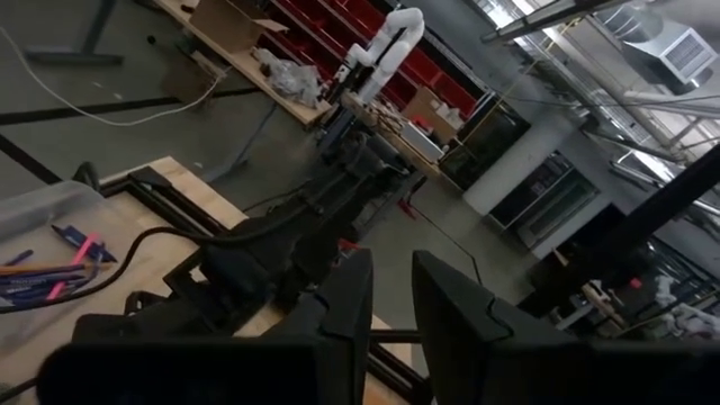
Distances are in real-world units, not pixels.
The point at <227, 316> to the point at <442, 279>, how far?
0.32 metres
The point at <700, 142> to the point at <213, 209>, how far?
4.83 metres
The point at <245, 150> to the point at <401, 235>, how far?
2.07 metres
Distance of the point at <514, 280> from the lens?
5.35 metres
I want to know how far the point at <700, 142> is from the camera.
3.71 metres
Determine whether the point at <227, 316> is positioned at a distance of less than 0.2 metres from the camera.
No
